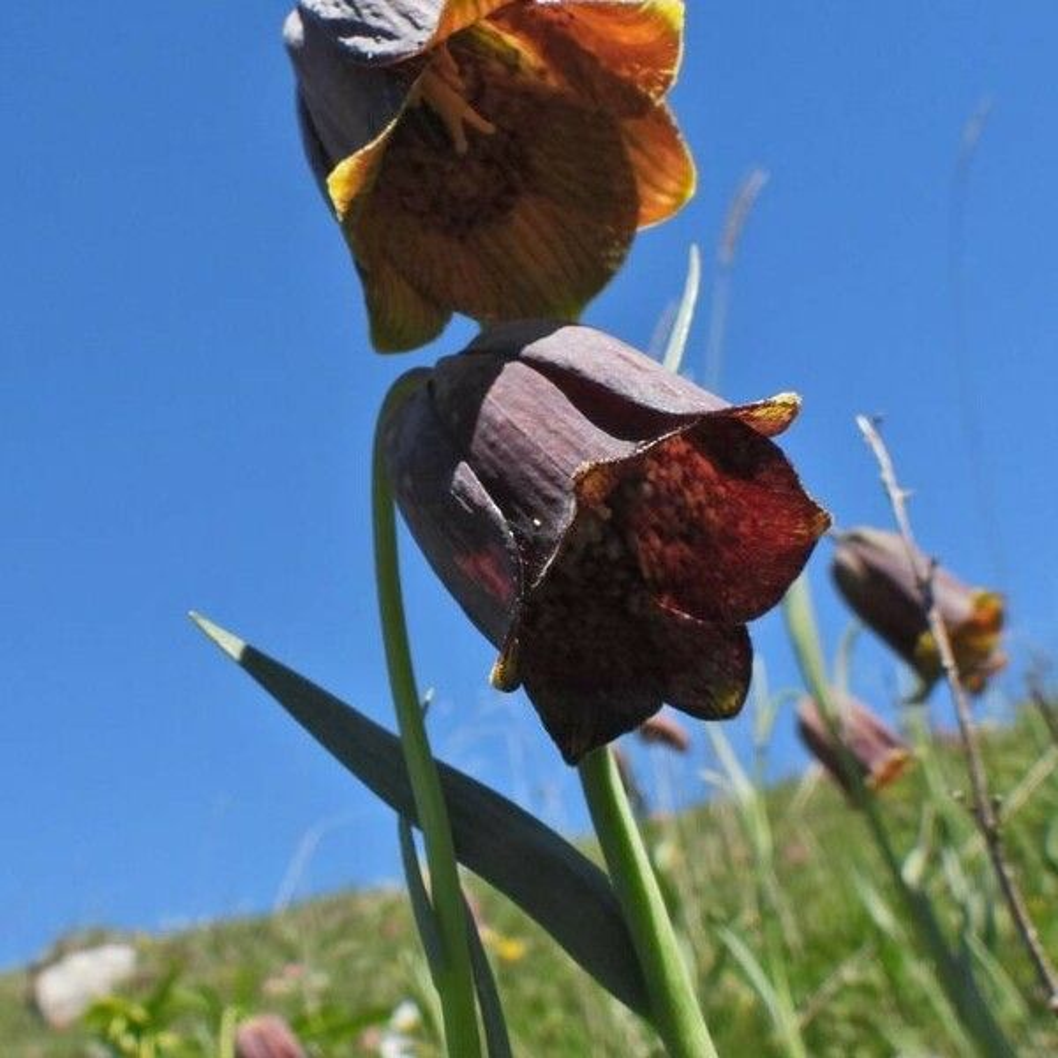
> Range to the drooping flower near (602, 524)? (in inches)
From the lens, the drooping flower near (602, 524) is about 9.7 in away.
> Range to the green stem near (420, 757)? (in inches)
From the lens, the green stem near (420, 757) is about 9.1 in away.
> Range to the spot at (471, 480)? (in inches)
From the lens, the spot at (471, 480) is about 9.3 in away.
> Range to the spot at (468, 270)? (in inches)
From the lens, the spot at (468, 270) is about 10.5 in away.
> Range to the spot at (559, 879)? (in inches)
From the lens, the spot at (559, 879) is about 9.0 in away.
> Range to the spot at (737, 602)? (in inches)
From the lens, the spot at (737, 602) is about 9.5 in away.
